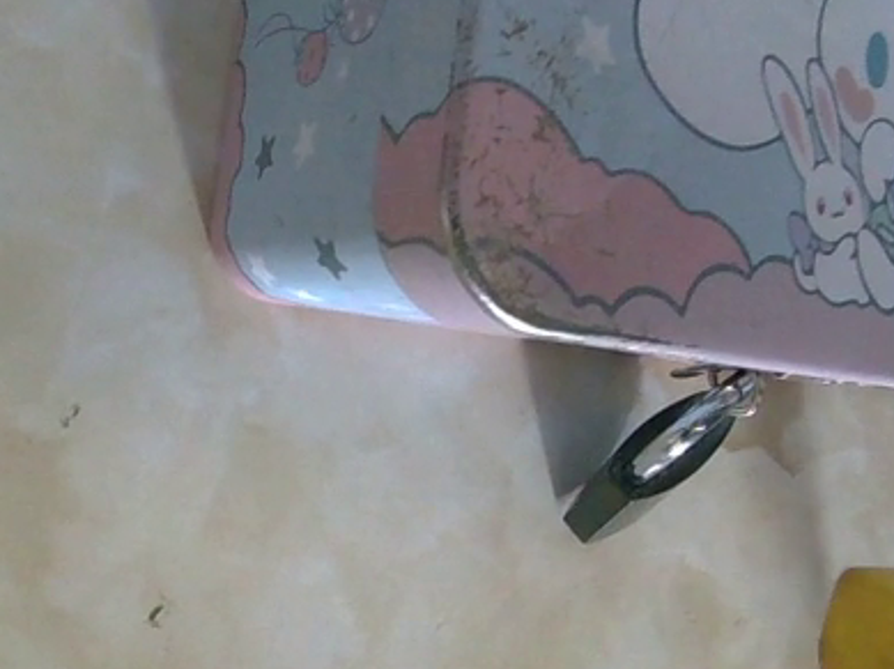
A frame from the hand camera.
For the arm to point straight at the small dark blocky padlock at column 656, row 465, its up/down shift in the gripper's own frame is 3.1 centimeters down.
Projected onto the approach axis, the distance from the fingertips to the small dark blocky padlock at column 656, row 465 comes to 6.3 centimeters.
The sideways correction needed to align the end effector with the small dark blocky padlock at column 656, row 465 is 4.8 centimeters right.
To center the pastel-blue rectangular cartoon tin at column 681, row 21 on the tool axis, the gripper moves 3.4 centimeters right and 5.2 centimeters up.
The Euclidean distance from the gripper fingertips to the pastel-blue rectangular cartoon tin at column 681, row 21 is 7.4 centimeters.
